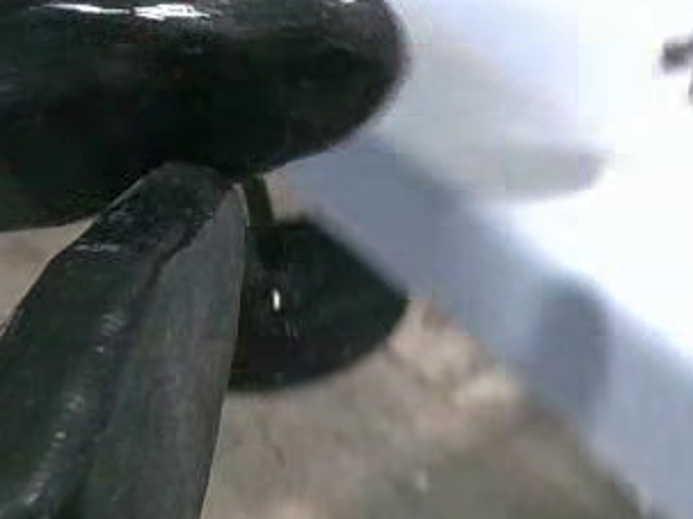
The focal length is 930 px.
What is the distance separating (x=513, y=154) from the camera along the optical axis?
7.70 inches

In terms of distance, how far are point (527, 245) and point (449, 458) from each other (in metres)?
0.923

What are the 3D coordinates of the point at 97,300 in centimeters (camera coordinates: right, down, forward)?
(-1.8, 0.3, 7.0)

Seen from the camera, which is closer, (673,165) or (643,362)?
(643,362)

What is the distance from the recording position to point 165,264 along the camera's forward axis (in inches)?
2.93

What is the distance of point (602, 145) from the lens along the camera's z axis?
0.636 feet

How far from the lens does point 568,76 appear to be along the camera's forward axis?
219 millimetres

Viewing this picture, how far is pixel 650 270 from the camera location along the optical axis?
6.34 inches

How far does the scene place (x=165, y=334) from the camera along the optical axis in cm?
7.3

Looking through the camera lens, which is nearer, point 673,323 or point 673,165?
point 673,323

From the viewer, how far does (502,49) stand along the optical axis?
0.772ft

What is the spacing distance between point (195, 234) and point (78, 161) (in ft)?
0.096

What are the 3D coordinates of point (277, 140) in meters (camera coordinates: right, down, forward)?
(-0.008, -0.014, 0.109)

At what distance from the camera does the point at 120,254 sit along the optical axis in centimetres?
7.5

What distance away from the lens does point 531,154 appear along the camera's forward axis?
7.67 inches

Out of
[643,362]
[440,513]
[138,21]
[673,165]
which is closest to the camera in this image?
[138,21]

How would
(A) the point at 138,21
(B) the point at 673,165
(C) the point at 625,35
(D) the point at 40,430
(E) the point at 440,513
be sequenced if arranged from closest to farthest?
(D) the point at 40,430
(A) the point at 138,21
(B) the point at 673,165
(C) the point at 625,35
(E) the point at 440,513

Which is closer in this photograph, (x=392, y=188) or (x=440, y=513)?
(x=392, y=188)

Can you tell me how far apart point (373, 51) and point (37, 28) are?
0.125 ft

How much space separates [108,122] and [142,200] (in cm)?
1.9

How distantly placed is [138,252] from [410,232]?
0.125m

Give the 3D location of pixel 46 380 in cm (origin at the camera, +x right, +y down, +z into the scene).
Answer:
(-1.9, 0.8, 6.4)

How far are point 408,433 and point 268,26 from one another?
1.031 metres
